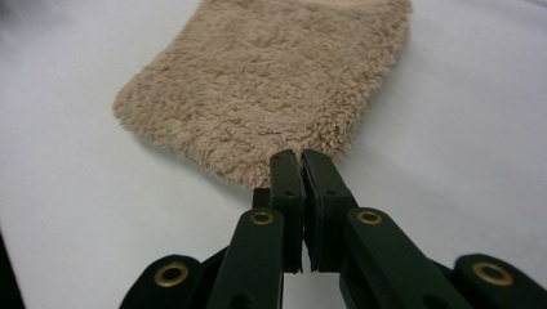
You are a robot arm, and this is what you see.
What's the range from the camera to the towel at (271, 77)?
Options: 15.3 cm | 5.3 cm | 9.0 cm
15.3 cm
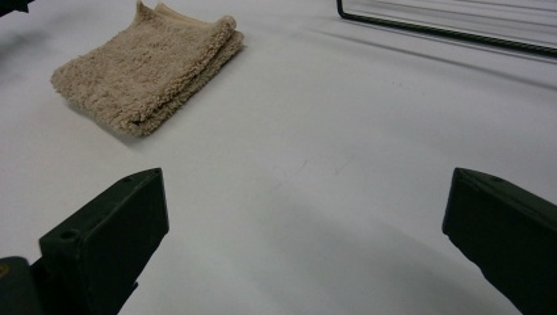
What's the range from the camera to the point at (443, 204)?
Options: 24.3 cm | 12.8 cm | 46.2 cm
12.8 cm
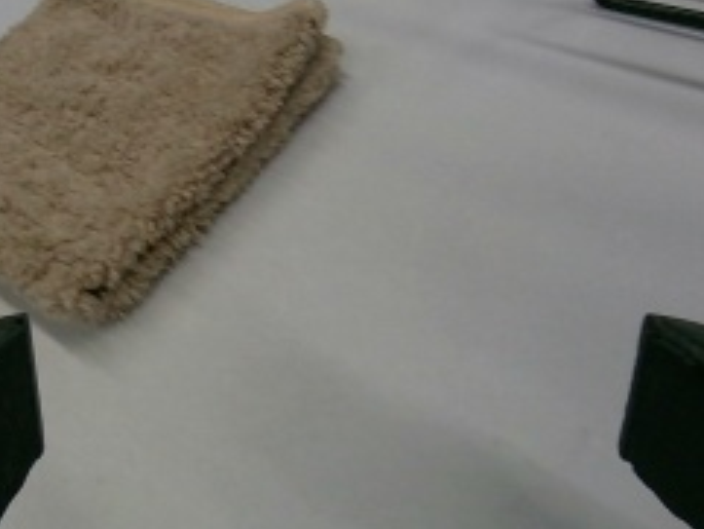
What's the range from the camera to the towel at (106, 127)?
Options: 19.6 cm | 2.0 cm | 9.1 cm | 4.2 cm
19.6 cm
